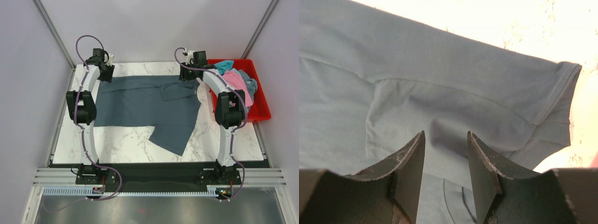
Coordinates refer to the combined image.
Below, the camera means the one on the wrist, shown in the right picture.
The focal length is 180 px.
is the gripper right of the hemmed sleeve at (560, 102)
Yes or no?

No

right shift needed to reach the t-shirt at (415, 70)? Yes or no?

No

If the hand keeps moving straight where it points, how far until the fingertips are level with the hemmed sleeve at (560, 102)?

6.7 centimetres forward.

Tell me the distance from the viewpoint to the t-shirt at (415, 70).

That's 24.7 centimetres.

